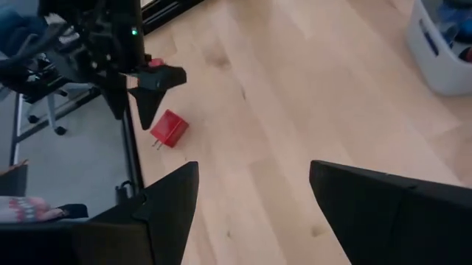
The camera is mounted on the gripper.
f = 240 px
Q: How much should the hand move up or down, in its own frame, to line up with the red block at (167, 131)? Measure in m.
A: 0.093 m down
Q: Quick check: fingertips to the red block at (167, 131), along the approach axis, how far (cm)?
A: Roughly 30.5 cm
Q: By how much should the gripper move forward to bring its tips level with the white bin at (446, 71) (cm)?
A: Roughly 19.9 cm
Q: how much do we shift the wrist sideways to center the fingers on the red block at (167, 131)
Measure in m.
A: 0.131 m left
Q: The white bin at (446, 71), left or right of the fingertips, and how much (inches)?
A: 9.6 in right
